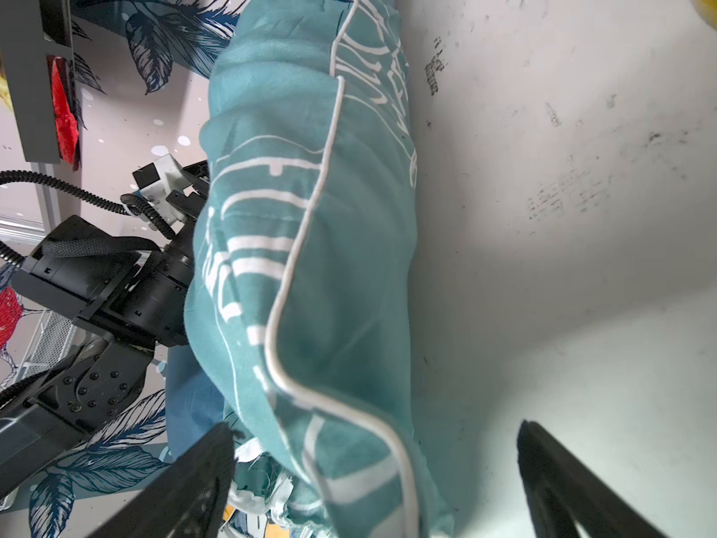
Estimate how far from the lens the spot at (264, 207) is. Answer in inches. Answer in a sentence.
The z-distance from the camera to the spot at (264, 207) is 4.5 in.
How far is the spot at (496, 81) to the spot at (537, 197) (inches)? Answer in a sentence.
The distance of the spot at (496, 81) from the spot at (537, 197) is about 4.4 in.
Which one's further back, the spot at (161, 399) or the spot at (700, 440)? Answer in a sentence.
Of the two, the spot at (161, 399) and the spot at (700, 440), the farther is the spot at (161, 399).
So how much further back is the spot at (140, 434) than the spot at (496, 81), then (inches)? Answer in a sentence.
Taking the spot at (496, 81) as the reference, the spot at (140, 434) is farther away by 20.0 in.
